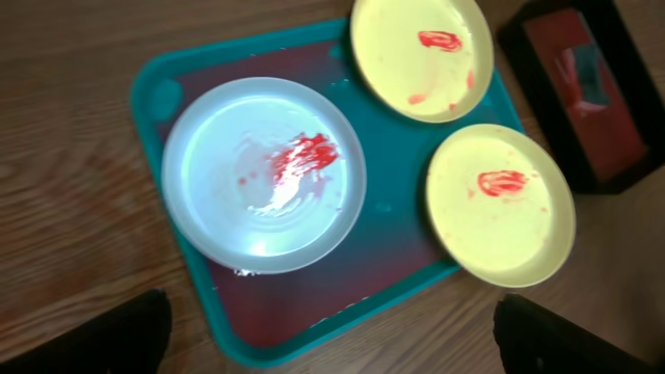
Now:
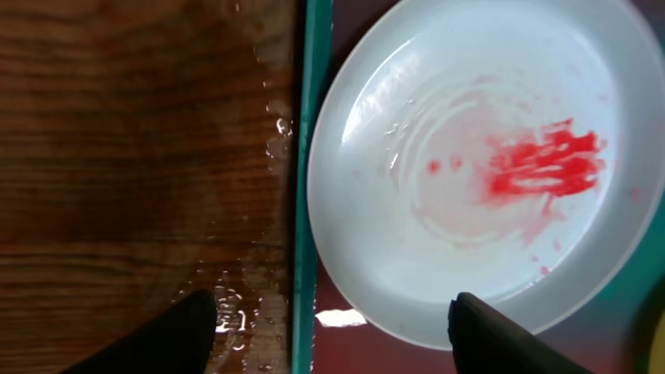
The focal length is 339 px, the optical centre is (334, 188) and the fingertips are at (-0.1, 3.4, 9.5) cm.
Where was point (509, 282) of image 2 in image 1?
[323, 223]
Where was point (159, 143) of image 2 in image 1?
[92, 228]
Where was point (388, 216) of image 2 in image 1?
[231, 214]
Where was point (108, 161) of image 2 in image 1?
[66, 247]
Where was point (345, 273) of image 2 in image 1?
[226, 253]
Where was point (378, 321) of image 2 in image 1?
[259, 269]
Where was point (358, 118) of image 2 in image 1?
[188, 175]
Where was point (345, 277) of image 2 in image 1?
[227, 255]
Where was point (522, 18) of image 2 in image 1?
[248, 101]
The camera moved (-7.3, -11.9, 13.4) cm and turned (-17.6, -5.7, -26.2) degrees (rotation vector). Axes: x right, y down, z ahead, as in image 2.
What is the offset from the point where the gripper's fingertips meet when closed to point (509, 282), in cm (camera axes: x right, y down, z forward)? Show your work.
Same point in image 1: (323, 223)
Lens distortion: small
Without the rotation = (323, 223) rotated by (17.6, 5.7, 26.2) degrees = (365, 120)
Shift in y = 120 - 282 = -162 px
Pixels from centre = 120 - 188 = -68 px
Depth = (focal length * move down - pixels from centre * move ahead) / shift = (339 * (-11.9) - (-68) * 13.4) / (-162) = (-4034.1 - (-911.2)) / (-162) = -3122.9 / (-162) = 19.3 cm
Right of the camera = (x - centre x) * depth / focal length = (509 - 334) * 19.3 / 339 = 10.0 cm
Down from the camera = (y - centre y) * depth / focal length = (282 - 188) * 19.3 / 339 = 5.4 cm
From the fingertips = (right, down, depth) - fingertips = (10.0, 5.4, 19.3) - (-0.1, 3.4, 9.5) = (10.1, 2.0, 9.8) cm
If I closed now, would that point be between the fingertips? no
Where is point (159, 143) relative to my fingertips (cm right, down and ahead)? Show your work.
Same point in image 1: (92, 228)
Lens distortion: small
Without the rotation = (92, 228) rotated by (17.6, 5.7, 26.2) degrees = (157, 23)
Shift in y = 23 - 143 = -120 px
Pixels from centre = 23 - 188 = -165 px
Depth = (focal length * move down - pixels from centre * move ahead) / shift = (339 * (-11.9) - (-165) * 13.4) / (-120) = (-4034.1 - (-2211)) / (-120) = -1823.1 / (-120) = 15.2 cm
Right of the camera = (x - centre x) * depth / focal length = (159 - 334) * 15.2 / 339 = -7.8 cm
Down from the camera = (y - centre y) * depth / focal length = (143 - 188) * 15.2 / 339 = -2.0 cm
From the fingertips = (right, down, depth) - fingertips = (-7.8, -2.0, 15.2) - (-0.1, 3.4, 9.5) = (-7.7, -5.4, 5.7) cm
If I closed now, would that point be between the fingertips? no
